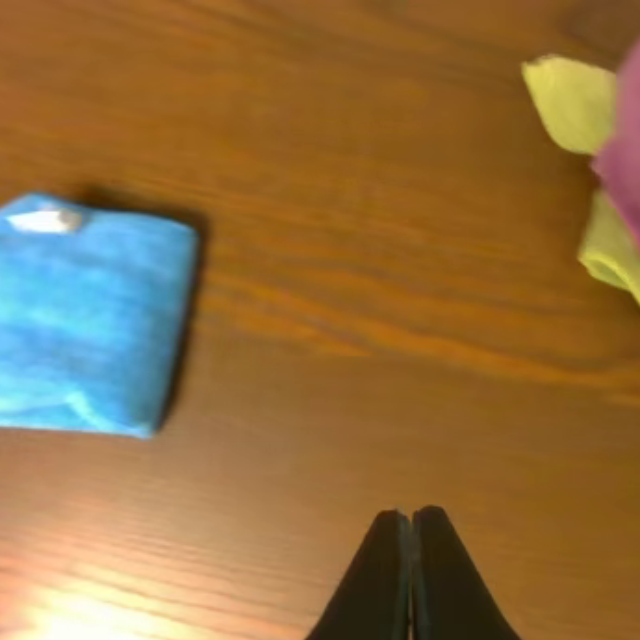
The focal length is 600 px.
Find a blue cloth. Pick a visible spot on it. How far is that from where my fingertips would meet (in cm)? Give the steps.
Where the fingertips would meet: pixel (401, 552), depth ~ 9.5 cm
Blue cloth: pixel (30, 318), depth ~ 31.8 cm
Ahead = object depth - fingertip depth = 31.8 - 9.5 = 22.3 cm
Right of the fingertips ~ -19.8 cm
Down from the fingertips ~ -4.2 cm
Straight-line distance = sqrt(ahead**2 + right**2 + down**2) = sqrt(22.3**2 + (-19.8)**2 + (-4.2)**2) = 30.1 cm
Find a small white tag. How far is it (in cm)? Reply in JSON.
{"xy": [51, 221], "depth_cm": 32.8}
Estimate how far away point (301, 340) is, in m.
0.371
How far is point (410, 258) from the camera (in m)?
0.385
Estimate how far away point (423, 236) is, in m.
0.387
